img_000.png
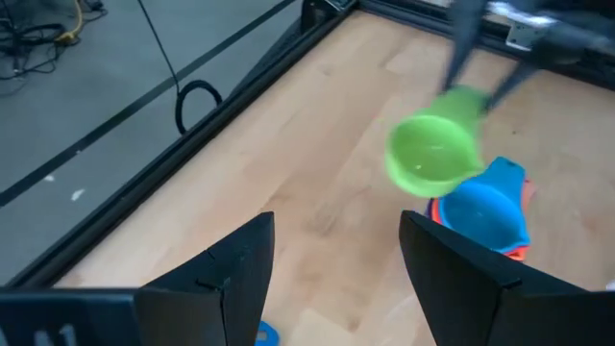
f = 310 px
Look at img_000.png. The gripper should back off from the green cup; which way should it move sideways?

left

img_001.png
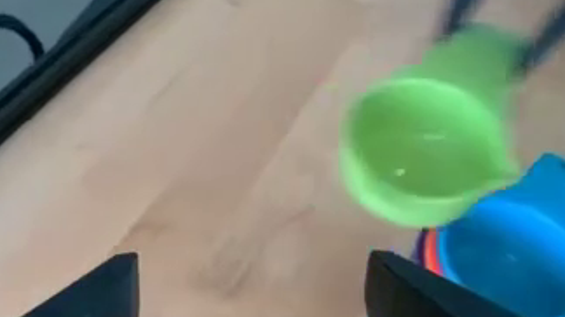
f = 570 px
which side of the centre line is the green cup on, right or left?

right

